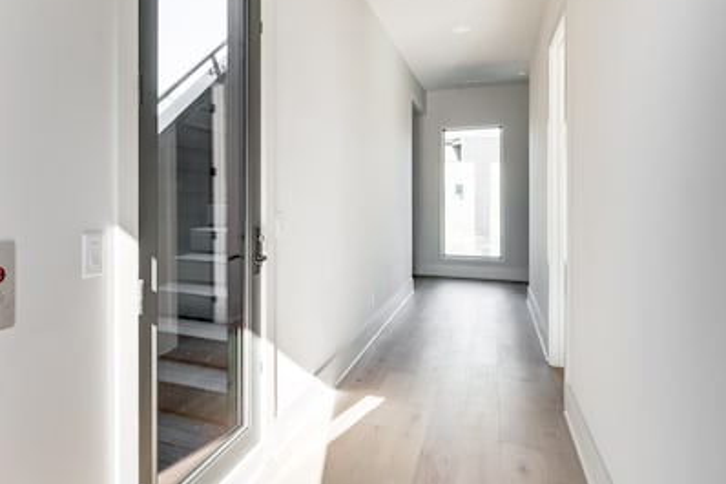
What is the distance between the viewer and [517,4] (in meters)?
4.44

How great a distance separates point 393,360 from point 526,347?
1.23 meters

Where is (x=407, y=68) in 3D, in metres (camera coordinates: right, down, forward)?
(0.55, -2.29, 6.37)

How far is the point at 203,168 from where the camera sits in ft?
6.22

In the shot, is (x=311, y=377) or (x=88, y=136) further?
(x=311, y=377)

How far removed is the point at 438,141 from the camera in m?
8.13

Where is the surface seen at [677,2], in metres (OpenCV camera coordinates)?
(0.80, -0.63, 1.36)

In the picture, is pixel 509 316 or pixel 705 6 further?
pixel 509 316

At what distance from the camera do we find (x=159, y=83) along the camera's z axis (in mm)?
1534

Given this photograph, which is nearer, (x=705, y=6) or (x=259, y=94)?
(x=705, y=6)

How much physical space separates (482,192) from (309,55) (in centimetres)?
569

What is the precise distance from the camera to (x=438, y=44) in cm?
562

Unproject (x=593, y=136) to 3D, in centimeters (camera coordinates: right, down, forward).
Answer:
(103, -50, 242)

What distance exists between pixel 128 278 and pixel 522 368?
339cm

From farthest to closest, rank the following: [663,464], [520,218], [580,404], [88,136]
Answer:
[520,218]
[580,404]
[663,464]
[88,136]

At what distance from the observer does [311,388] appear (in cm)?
300

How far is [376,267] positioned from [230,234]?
281 centimetres

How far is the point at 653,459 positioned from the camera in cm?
169

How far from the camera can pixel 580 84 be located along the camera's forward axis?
106 inches

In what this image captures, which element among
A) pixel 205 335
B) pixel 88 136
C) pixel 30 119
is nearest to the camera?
pixel 30 119

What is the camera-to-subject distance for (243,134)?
7.10 feet

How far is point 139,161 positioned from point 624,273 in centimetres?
174

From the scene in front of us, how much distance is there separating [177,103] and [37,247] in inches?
32.7
